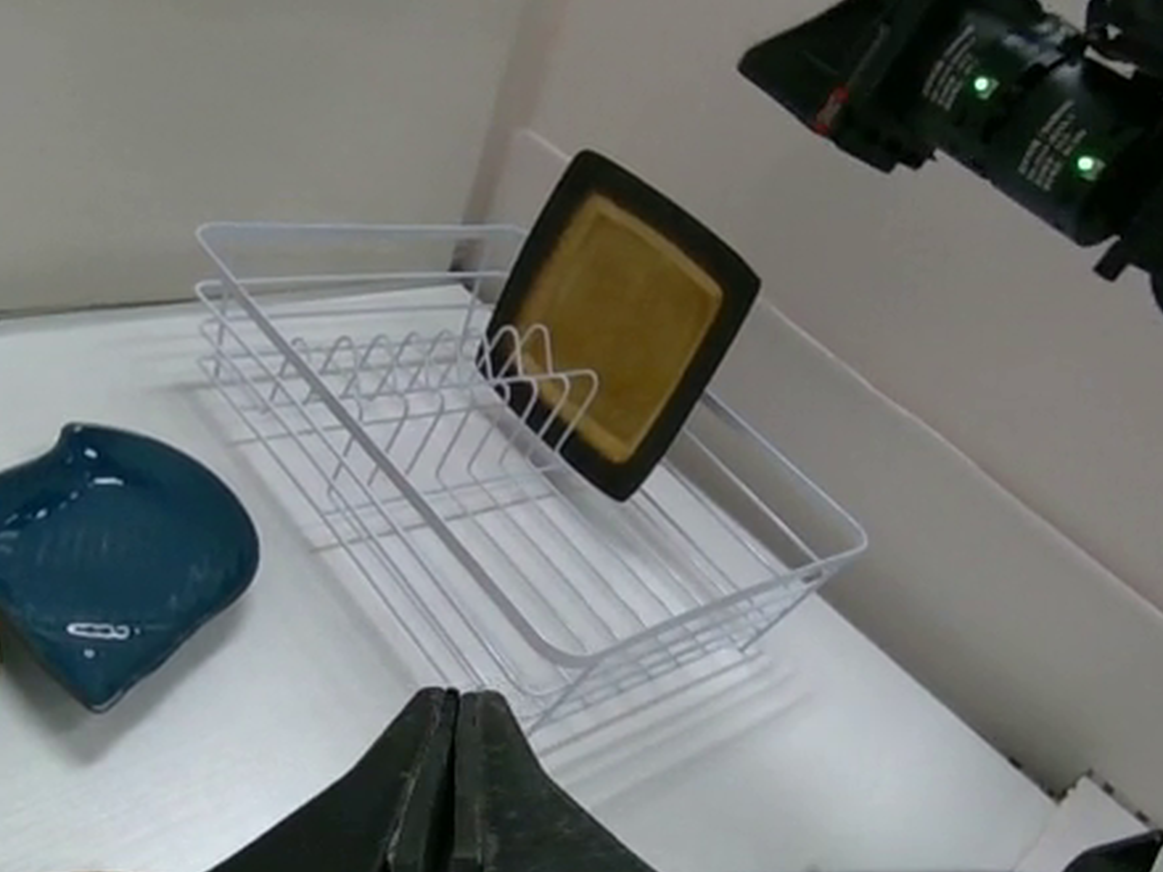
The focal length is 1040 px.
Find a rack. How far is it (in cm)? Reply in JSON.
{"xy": [551, 593], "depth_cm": 71.8}
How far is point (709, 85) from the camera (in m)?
0.83
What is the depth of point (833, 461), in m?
0.85
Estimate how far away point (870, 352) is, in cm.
80.6
